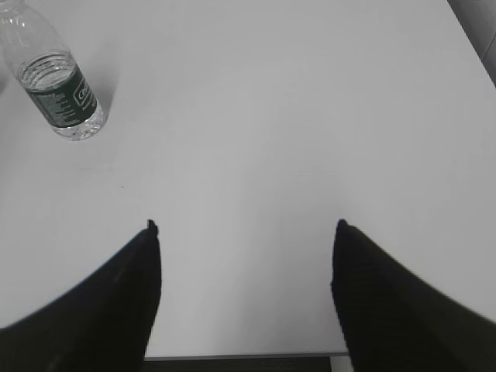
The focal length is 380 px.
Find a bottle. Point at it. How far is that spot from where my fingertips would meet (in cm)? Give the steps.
Where the fingertips would meet: at (246, 251), depth ≈ 12.1 cm
Bottle: at (54, 82), depth ≈ 38.9 cm
Ahead = object depth - fingertip depth = 38.9 - 12.1 = 26.8 cm
Right of the fingertips ≈ -19.7 cm
Down from the fingertips ≈ -11.6 cm
Total distance = √(ahead² + right² + down²) = √(26.8² + (-19.7)² + (-11.6)²) = 35.2 cm
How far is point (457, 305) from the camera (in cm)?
7.7
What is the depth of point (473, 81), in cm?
50.2
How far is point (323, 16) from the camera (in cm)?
59.9
